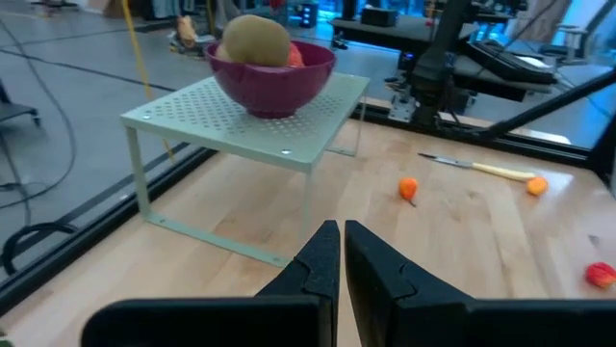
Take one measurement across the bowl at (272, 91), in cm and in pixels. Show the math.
Physical size ≈ 12.0 cm
Opposite edges: (216, 81), (327, 79)
Apparent size = √((327 - 216)² + (81 - 79)²) = 111 px
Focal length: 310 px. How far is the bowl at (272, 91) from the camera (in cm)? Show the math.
Distance from the camera = focal length · physical size / apparent size = 310 · 12.0 / 111 = 33.5 cm
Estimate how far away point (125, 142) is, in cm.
216.9
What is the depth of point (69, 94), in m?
2.743
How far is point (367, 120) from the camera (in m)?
0.770
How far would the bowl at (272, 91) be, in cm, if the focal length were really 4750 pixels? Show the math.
Distance from the camera = focal length · physical size / apparent size = 4750 · 12.0 / 111 = 513.5 cm
